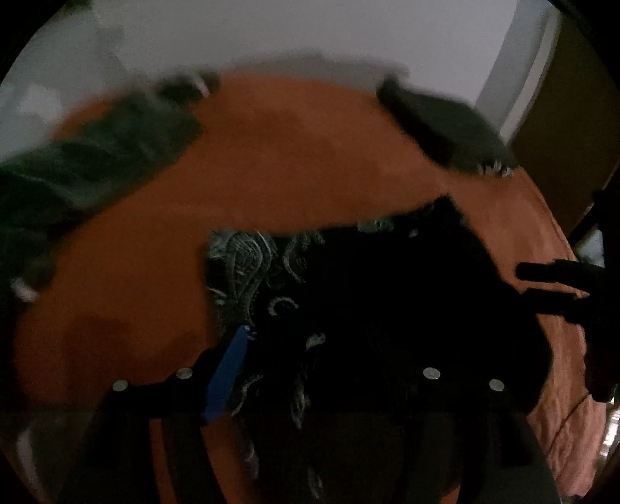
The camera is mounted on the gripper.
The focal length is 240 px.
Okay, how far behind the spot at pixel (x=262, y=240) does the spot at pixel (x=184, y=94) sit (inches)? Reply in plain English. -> The camera's distance to the spot at pixel (x=184, y=94) is greater than its distance to the spot at pixel (x=262, y=240) by 4.0 inches.
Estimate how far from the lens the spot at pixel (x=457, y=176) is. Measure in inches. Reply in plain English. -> The z-distance from the camera to the spot at pixel (x=457, y=176) is 15.3 inches.
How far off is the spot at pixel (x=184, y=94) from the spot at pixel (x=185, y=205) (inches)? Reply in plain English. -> Taking depth into account, the spot at pixel (x=185, y=205) and the spot at pixel (x=184, y=94) are 10.7 inches apart.
